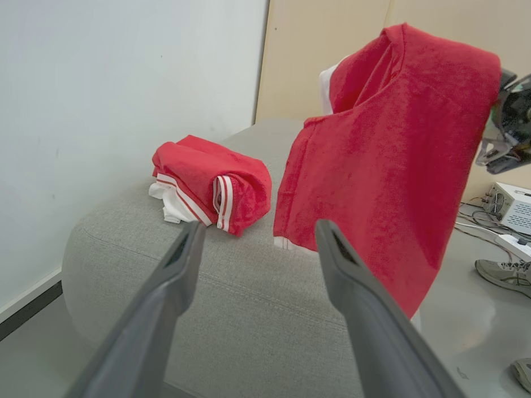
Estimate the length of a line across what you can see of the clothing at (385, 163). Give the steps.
True size ≈ 14.2 cm
Opposite edges: (299, 134), (463, 189)
Apparent size = √((463 - 299)² + (189 - 134)²) = 173 px
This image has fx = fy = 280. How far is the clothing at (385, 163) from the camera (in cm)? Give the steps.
Distance = focal length · true size / apparent size = 280 · 14.2 / 173 = 23.0 cm
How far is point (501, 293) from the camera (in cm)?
89.3
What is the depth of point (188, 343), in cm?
37.1
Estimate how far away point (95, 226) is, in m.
0.421
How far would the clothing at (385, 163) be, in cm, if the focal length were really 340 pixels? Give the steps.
Distance = focal length · true size / apparent size = 340 · 14.2 / 173 = 27.9 cm
